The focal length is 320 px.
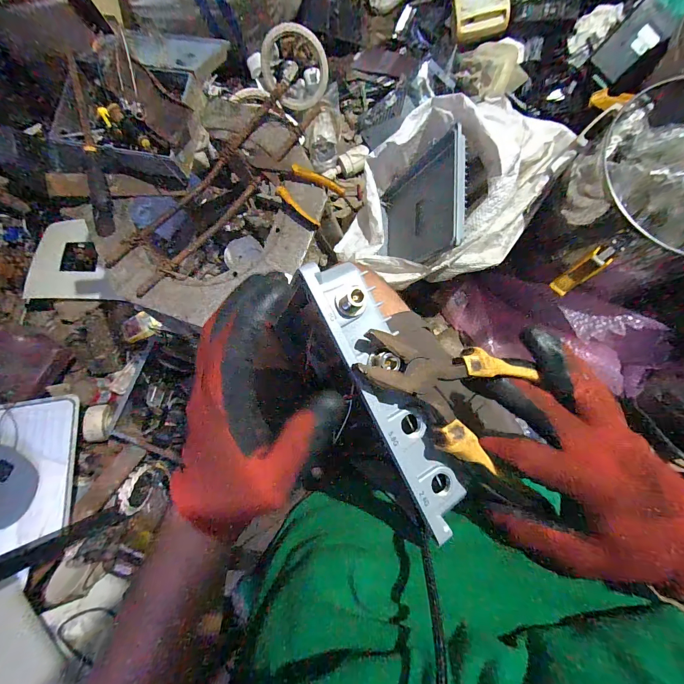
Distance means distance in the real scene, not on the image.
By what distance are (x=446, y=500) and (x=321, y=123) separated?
97.2cm

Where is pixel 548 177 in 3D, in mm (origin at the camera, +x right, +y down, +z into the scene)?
(380, -303, 587)

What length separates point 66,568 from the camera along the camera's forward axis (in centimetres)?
70.1

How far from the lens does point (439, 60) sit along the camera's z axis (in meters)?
0.82

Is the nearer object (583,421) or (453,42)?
(583,421)

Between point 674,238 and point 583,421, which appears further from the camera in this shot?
point 674,238

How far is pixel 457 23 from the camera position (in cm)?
78.0

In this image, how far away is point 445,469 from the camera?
23.0 centimetres

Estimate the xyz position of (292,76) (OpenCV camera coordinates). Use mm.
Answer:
(-141, -761, 916)

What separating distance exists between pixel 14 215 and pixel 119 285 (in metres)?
0.80

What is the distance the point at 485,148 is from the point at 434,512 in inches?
23.15

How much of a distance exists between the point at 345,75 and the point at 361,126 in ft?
0.69

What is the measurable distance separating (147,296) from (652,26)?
1146mm

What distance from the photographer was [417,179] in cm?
66.8

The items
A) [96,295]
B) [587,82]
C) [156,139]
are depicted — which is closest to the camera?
[156,139]

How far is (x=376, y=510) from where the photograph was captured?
21.5cm

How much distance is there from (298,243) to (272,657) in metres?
0.49

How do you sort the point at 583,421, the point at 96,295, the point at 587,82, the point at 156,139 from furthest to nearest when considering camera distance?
1. the point at 96,295
2. the point at 587,82
3. the point at 156,139
4. the point at 583,421

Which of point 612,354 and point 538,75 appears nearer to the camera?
point 612,354

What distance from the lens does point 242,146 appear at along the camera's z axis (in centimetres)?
55.7

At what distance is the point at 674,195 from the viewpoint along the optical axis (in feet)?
1.64

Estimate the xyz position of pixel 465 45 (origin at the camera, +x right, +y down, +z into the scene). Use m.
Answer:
(0.309, -0.738, 0.796)

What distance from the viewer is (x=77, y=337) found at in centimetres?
86.7
